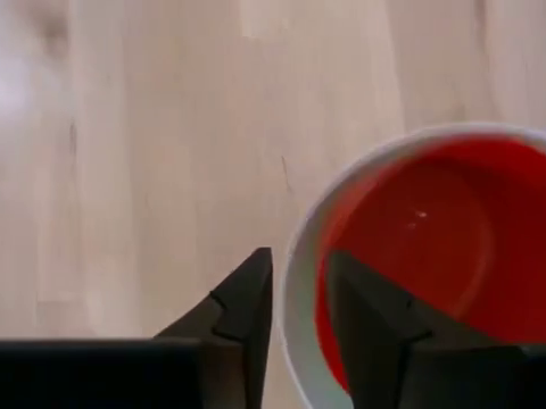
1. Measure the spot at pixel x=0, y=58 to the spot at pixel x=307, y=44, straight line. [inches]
10.0
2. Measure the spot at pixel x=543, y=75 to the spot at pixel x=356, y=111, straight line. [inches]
3.8
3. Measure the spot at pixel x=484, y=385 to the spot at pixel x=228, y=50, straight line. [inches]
9.5
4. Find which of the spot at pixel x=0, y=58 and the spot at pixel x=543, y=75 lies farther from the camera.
spot at pixel x=0, y=58
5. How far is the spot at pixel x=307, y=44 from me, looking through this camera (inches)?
9.0
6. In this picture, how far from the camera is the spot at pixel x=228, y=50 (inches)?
9.6
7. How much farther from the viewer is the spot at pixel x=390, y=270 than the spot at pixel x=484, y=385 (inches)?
5.4
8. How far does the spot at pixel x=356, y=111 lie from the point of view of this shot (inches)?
8.6
